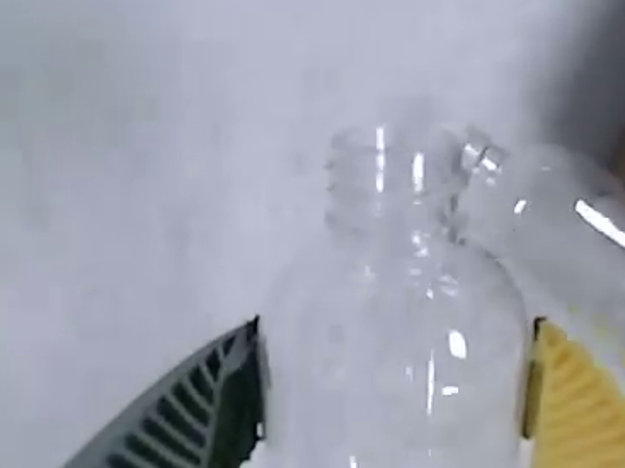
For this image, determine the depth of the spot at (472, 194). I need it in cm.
Somewhere near 23.0 cm.
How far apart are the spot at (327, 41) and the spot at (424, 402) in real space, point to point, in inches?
Estimated: 5.6 in.
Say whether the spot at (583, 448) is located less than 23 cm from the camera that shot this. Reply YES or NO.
YES.
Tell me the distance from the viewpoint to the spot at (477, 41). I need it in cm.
Approximately 22.9 cm.
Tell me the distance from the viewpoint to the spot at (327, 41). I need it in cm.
22.6 cm or so.
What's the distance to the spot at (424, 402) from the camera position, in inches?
It's about 4.4 in away.
